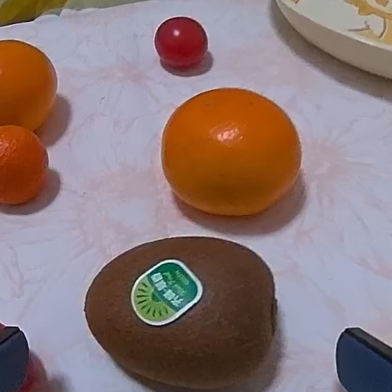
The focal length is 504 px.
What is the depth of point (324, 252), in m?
0.201
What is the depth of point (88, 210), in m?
0.223
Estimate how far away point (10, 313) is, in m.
0.191
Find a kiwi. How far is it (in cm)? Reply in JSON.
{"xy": [179, 311], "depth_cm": 14.4}
